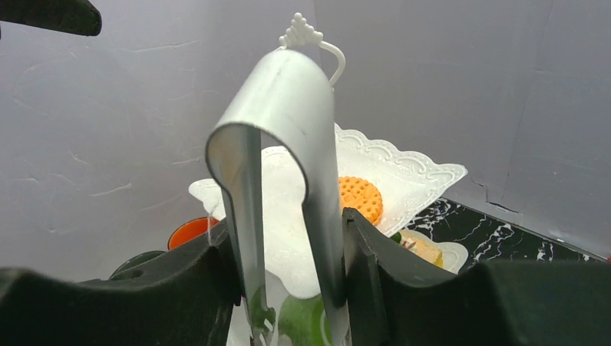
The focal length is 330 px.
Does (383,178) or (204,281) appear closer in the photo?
(204,281)

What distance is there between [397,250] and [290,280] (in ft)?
0.292

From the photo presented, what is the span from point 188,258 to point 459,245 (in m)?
0.310

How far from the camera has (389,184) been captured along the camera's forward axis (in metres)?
0.231

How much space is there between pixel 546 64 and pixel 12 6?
1.784 ft

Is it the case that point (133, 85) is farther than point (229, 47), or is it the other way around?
point (229, 47)

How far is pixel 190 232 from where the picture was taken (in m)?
0.510

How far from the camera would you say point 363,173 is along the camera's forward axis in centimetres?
24.6

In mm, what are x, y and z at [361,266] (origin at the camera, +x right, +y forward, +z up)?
(15, 87, -25)

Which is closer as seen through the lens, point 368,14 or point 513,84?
point 513,84

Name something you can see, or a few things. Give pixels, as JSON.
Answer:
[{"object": "green pastry", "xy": [301, 328]}]

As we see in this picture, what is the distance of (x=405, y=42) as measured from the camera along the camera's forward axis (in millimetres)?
572

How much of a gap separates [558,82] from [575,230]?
222 millimetres

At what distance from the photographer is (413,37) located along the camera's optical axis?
557 millimetres

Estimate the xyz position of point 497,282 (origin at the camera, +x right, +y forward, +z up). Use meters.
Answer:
(0.019, 0.032, -0.011)

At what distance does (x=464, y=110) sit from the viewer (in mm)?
545

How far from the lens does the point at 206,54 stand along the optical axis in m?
0.562

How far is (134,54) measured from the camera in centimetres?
49.3
